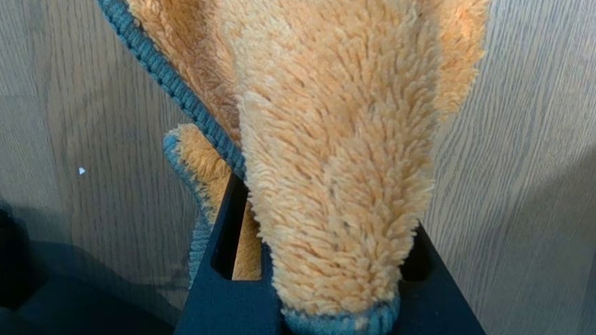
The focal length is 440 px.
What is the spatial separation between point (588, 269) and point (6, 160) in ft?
2.259

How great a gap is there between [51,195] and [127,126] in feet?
0.419

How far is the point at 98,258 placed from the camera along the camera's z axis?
51.3 cm

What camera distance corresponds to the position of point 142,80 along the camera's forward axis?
421mm

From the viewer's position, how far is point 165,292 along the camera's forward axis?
536 millimetres

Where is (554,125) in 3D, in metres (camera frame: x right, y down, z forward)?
(0.261, -0.044, 0.464)

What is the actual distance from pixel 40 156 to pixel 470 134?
0.452 m

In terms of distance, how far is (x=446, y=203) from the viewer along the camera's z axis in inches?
19.48

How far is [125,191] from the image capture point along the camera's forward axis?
1.554 ft

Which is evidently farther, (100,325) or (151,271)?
(151,271)

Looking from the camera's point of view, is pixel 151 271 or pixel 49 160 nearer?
pixel 49 160

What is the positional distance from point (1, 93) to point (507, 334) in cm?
66.8

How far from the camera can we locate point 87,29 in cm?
39.8

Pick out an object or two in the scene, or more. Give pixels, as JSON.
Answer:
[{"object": "cloth", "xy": [331, 115]}]

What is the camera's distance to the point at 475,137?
1.519 ft

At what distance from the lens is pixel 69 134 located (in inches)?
17.44

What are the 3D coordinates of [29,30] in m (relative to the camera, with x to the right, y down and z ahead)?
(-0.255, -0.130, 0.396)
